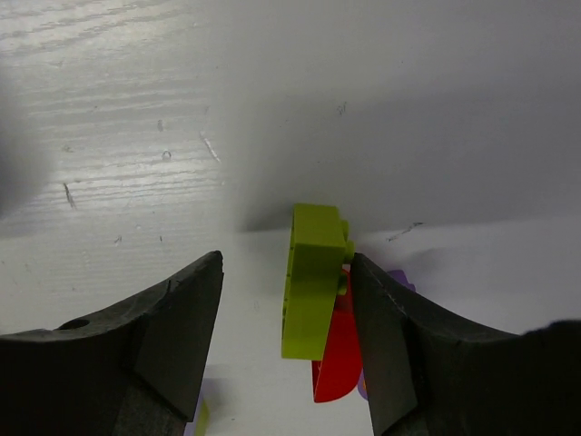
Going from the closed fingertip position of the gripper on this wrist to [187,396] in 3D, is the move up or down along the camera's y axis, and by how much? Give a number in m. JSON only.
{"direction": "down", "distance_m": 0.034}

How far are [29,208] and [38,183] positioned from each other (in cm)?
1.5

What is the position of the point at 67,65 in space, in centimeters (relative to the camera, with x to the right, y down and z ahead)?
(-8.4, -5.5, 12.8)

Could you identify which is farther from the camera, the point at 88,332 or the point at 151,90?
the point at 151,90

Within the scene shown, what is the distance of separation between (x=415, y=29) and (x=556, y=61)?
0.055m

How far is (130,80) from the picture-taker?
0.131 m

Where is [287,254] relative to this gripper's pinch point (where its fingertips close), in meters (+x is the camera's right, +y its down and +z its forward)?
(0.000, 0.000, 0.023)

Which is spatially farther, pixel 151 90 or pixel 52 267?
pixel 52 267

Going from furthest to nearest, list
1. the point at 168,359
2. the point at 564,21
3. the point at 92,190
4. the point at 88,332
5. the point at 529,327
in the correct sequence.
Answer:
1. the point at 529,327
2. the point at 92,190
3. the point at 564,21
4. the point at 168,359
5. the point at 88,332

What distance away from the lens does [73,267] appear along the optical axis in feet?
0.571

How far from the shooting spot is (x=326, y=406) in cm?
23.4

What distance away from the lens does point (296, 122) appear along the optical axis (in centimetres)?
14.0

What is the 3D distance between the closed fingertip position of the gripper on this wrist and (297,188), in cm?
3.1

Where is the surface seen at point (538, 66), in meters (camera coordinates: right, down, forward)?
(0.090, -0.055, 0.131)

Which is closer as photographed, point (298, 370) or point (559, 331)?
point (559, 331)

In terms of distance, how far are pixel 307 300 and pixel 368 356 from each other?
0.037m

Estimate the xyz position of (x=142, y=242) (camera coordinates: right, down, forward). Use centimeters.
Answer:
(-7.3, 1.2, 16.7)

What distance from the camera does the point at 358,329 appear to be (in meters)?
0.128

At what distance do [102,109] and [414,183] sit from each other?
5.11 inches

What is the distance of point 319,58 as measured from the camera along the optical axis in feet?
0.421

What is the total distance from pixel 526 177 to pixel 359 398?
16.6 cm

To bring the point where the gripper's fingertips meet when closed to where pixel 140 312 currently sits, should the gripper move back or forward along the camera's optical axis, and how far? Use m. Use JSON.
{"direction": "back", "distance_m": 0.065}

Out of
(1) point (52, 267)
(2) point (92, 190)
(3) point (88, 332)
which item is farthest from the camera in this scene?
(1) point (52, 267)

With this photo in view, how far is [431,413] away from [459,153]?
0.370 feet

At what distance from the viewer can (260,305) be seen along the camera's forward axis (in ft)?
0.617

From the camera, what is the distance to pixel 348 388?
172 mm

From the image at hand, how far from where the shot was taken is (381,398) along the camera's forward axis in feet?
0.300
